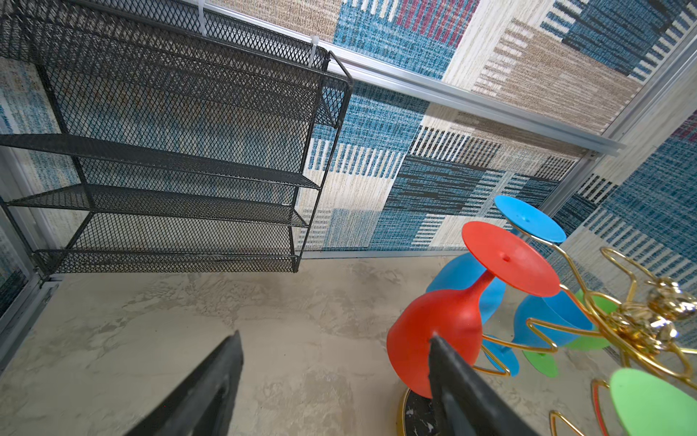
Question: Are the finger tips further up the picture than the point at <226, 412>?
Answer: Yes.

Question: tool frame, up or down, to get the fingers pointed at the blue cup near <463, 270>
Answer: The gripper should go down.

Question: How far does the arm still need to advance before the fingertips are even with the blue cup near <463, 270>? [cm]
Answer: 19.4 cm along the approach axis.

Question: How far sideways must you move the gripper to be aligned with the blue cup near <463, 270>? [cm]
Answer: 17.5 cm right, approximately.

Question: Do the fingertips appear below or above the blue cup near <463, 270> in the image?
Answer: The fingertips appear below the blue cup near <463, 270> in the image.

